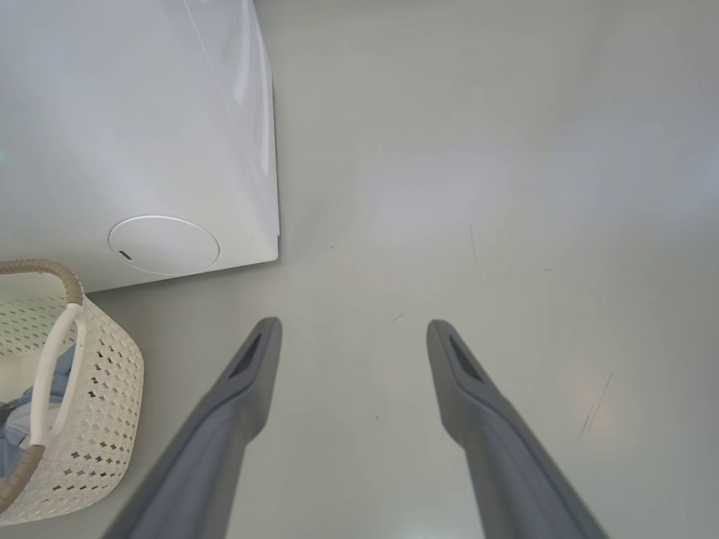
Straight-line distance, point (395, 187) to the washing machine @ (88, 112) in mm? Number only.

351

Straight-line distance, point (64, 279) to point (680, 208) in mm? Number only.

650

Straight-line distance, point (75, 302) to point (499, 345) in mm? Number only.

380

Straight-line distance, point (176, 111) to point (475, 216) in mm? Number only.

346

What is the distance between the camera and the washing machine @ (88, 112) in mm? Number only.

240

